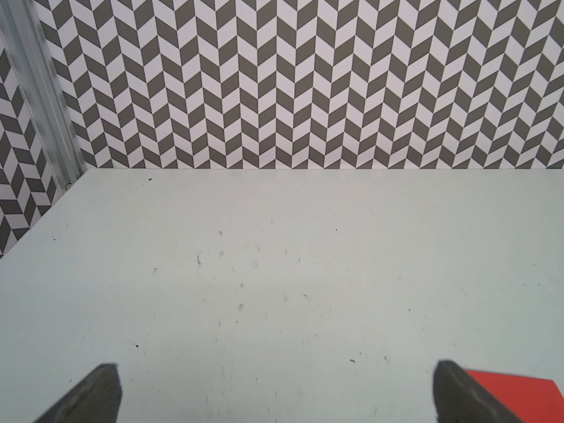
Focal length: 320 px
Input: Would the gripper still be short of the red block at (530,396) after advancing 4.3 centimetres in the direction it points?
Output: yes
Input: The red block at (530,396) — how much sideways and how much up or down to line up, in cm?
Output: right 16.9 / down 11.0
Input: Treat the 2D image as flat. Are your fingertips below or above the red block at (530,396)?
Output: above
